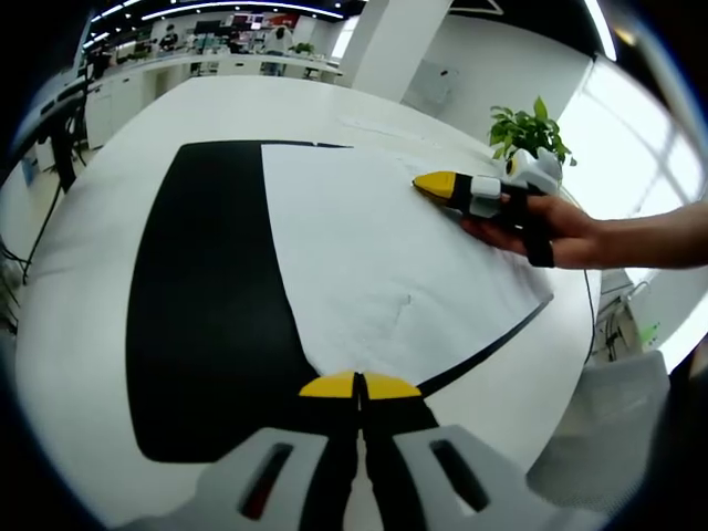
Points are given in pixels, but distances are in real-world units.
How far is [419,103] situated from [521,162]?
3481 millimetres

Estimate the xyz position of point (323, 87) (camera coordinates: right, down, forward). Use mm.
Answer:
(-121, -644, 661)

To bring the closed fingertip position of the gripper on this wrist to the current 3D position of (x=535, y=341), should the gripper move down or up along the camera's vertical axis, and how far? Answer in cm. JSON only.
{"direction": "down", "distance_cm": 2.9}

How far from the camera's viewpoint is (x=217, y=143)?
0.226 meters

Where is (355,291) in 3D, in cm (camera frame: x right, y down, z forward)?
(-0.1, 1.8, 15.6)

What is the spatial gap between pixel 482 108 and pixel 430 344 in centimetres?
306.1

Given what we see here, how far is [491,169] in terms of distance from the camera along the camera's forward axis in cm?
68.2

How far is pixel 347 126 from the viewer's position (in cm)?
39.2

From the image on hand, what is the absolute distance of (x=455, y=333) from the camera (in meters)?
0.157

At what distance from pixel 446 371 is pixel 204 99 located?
63.0cm

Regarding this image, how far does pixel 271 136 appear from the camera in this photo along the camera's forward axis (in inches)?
10.75

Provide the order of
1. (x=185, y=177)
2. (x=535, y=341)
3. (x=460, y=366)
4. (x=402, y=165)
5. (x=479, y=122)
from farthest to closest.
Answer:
(x=479, y=122) > (x=402, y=165) > (x=535, y=341) > (x=185, y=177) > (x=460, y=366)

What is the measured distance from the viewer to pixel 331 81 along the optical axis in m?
1.977

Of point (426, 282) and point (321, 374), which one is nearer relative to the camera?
point (321, 374)

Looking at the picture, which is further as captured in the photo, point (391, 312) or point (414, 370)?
point (391, 312)

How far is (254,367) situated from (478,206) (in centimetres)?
24.6

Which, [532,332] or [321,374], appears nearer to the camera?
[321,374]

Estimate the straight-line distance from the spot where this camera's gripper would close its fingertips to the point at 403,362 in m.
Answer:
0.031

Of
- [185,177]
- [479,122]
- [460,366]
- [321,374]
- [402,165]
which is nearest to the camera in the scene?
[321,374]

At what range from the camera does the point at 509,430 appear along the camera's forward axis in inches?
4.78

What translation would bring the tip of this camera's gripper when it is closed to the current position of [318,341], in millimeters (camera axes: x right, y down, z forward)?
(-26, -15, 11)

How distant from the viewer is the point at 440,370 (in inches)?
5.41

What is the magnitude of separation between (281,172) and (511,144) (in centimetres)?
84.6

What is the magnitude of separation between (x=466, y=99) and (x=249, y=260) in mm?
3253

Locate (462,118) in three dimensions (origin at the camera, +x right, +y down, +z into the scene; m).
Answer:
(1.344, -1.851, 2.303)

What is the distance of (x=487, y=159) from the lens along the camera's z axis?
2.604ft

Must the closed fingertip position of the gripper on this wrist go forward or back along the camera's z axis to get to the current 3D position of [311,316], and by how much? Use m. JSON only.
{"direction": "forward", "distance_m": 0.019}
